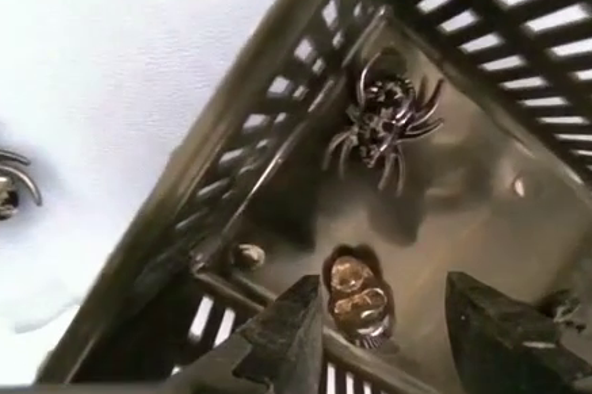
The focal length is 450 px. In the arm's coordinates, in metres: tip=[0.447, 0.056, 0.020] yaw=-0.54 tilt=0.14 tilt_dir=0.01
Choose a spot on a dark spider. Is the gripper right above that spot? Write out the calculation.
Dark spider: at (384, 113)
Going straight down, the gripper lands at: (366, 274)
Gap right in the picture ~ 0.002 m
Gap up in the picture ~ 0.045 m
Picture right, in the arm's axes = (cos(yaw), sin(yaw)) = (cos(-0.54), sin(-0.54)) = (0.858, -0.514)
Picture up, in the arm's axes = (-sin(yaw), cos(yaw)) = (0.514, 0.858)
Move = gap right * picture right + gap up * picture up = 0.002 * (0.858, -0.514) + 0.045 * (0.514, 0.858) = (0.025, 0.038) m
Goal = tip + move = (0.447, 0.056) + (0.025, 0.038) = (0.472, 0.094) m
Distance to move = sqrt(0.025**2 + 0.038**2) = 0.045 m
Lined up (within 0.02 m)? 0.045 >= 0.02, so no
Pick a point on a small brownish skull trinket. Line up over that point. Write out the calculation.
Small brownish skull trinket: at (356, 301)
Going straight down, the gripper lands at: (366, 274)
Gap right in the picture ~ -0.003 m
Gap up in the picture ~ -0.008 m
Picture right, in the arm's axes = (cos(yaw), sin(yaw)) = (cos(-0.54), sin(-0.54)) = (0.858, -0.514)
Picture up, in the arm's axes = (-sin(yaw), cos(yaw)) = (0.514, 0.858)
Move = gap right * picture right + gap up * picture up = -0.003 * (0.858, -0.514) + (-0.008) * (0.514, 0.858) = (-0.007, -0.005) m
Goal = tip + move = (0.447, 0.056) + (-0.007, -0.005) = (0.440, 0.051) m
Distance to move = sqrt((-0.007)**2 + (-0.005)**2) = 0.009 m
Lined up before the move (within 0.02 m)? 0.009 < 0.02, so yes
